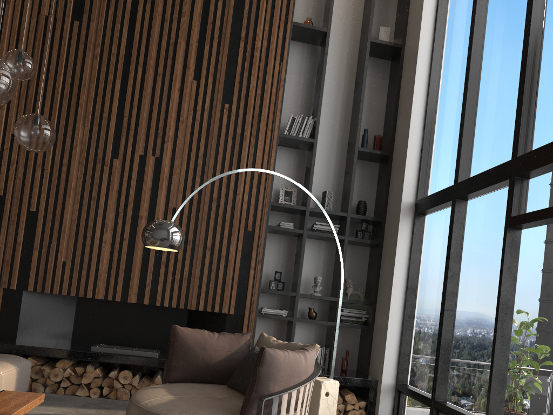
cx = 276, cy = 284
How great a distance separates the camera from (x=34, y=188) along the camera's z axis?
16.3 feet

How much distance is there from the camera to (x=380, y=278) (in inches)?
223

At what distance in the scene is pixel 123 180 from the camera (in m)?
5.09

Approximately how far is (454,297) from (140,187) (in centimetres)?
344

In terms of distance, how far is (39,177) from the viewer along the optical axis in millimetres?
4985

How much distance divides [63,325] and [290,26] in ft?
14.3

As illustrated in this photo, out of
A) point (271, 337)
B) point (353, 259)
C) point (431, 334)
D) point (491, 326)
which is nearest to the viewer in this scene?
point (491, 326)

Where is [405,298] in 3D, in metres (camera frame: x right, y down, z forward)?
(1.44, 0.16, 5.30)

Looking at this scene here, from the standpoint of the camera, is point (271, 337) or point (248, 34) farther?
point (248, 34)

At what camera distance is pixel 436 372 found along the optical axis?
174 inches

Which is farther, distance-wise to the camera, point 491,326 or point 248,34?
point 248,34

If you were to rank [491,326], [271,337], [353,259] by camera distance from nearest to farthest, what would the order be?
[491,326]
[271,337]
[353,259]

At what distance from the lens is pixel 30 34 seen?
4990 mm

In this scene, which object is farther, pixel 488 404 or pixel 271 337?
pixel 271 337

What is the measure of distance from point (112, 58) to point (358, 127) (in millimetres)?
2882

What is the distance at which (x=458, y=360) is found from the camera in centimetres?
428

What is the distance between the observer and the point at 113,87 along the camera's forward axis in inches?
202

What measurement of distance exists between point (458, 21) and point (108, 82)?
3.82m

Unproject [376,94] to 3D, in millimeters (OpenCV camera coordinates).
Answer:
(1287, -2448, 6106)

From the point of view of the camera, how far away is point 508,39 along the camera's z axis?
4.11 m

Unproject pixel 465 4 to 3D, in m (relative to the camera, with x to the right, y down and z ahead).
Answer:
(1.99, -2.96, 4.99)

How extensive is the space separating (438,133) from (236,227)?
2.47m

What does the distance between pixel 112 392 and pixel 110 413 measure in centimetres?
59
